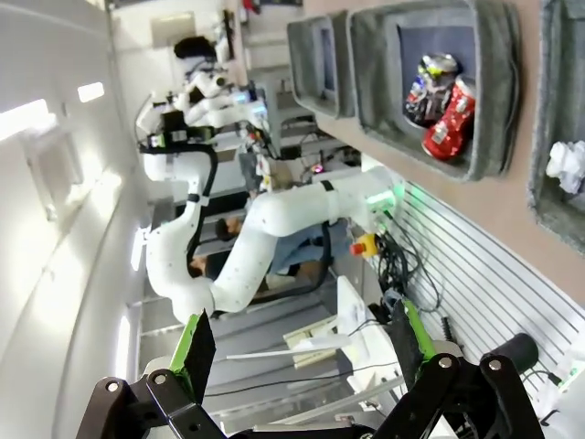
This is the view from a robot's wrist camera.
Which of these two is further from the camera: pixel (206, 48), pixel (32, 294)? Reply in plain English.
Pixel (206, 48), by depth.
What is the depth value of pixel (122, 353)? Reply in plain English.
I'd say 9 feet.
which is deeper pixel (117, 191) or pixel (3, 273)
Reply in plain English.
Pixel (117, 191) is the farther one.
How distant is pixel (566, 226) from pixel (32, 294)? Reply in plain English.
Estimated: 8 feet.
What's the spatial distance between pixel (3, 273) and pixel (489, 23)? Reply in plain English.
Estimated: 8 feet.
